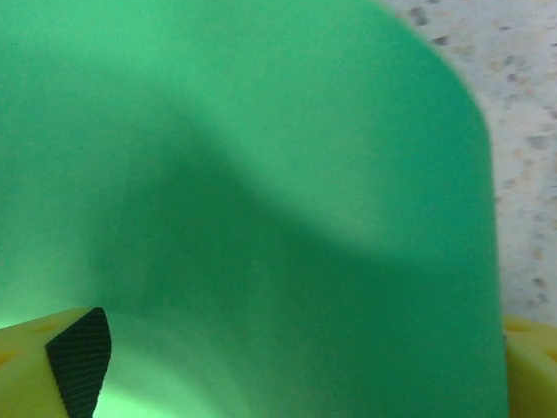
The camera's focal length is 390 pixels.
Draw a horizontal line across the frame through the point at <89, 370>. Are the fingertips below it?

no

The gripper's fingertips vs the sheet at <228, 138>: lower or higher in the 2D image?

lower

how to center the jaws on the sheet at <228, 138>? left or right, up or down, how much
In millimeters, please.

left by 11 mm, up by 39 mm

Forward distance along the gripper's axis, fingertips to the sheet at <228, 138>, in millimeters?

~23 mm

